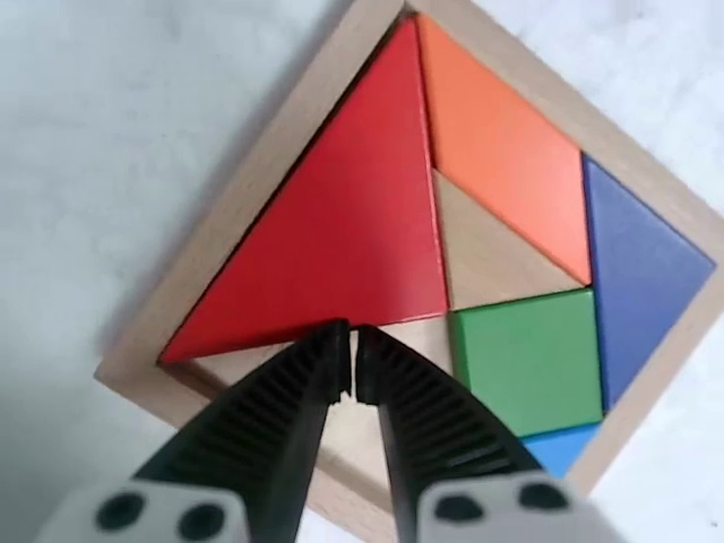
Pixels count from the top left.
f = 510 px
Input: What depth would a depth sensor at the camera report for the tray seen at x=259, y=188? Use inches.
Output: 4.6 inches
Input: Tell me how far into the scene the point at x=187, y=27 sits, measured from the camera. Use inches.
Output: 4.6 inches
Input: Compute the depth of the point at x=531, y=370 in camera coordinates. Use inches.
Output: 5.0 inches
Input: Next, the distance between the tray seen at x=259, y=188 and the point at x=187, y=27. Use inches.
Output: 1.6 inches
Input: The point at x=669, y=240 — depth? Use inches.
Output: 5.1 inches
